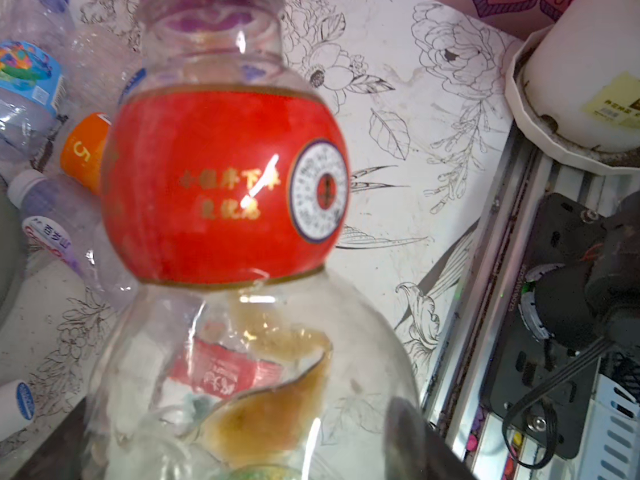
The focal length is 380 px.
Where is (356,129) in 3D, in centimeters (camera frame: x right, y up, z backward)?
(3.4, 10.6, -39.7)

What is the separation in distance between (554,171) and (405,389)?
42.1 centimetres

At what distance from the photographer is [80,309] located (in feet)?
0.962

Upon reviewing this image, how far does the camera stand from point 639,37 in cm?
32.7

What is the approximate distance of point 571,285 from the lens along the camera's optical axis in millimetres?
330

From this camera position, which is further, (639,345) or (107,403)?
(639,345)

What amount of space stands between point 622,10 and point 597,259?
0.184 m

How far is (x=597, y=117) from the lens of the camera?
0.399 meters

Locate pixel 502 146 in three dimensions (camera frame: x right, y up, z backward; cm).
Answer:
(18.1, 9.2, -42.8)

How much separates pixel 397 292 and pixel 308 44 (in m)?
0.263

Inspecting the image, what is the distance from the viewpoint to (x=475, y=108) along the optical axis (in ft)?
1.430

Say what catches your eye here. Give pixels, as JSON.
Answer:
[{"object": "red-labelled bottle", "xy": [220, 199]}]

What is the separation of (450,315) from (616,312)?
11.6 cm

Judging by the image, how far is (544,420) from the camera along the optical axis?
13.68 inches

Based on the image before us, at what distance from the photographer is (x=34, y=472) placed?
6.4cm

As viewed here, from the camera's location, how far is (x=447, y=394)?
0.349 meters

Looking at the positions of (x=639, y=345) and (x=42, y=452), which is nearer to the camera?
(x=42, y=452)

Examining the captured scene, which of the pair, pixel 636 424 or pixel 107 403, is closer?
pixel 107 403
